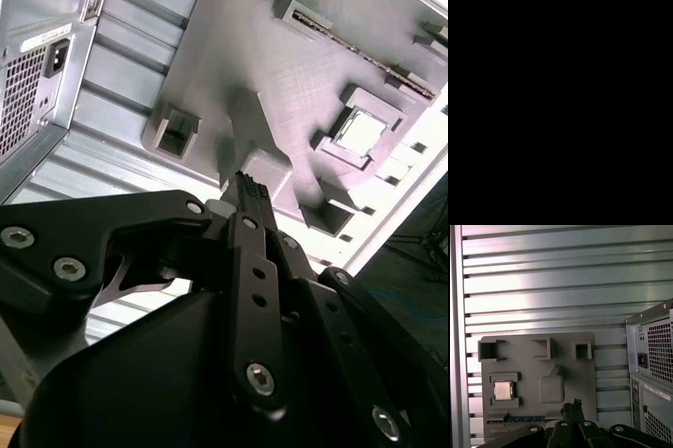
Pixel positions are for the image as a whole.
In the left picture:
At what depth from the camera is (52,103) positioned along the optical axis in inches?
12.00

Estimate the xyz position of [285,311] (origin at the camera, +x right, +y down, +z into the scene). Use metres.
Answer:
(0.018, 0.025, 0.107)

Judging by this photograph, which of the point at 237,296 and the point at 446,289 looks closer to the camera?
the point at 237,296

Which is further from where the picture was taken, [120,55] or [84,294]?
[120,55]

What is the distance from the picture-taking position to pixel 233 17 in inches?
11.25

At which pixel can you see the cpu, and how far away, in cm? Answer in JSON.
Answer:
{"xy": [361, 131], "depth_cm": 32.8}

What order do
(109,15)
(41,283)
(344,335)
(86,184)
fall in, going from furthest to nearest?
(86,184)
(109,15)
(344,335)
(41,283)

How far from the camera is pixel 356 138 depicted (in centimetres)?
33.2

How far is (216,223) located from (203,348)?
0.059m

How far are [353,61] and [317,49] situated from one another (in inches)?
1.29

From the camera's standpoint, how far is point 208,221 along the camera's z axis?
4.93 inches

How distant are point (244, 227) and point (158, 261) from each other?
30 mm

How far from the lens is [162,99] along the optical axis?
12.59 inches

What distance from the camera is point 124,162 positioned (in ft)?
1.171

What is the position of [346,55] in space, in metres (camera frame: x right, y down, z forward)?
(0.101, -0.139, 0.304)

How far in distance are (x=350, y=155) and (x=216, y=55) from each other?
152 millimetres

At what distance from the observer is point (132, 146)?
34.8 cm

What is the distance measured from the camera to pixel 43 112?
0.289m
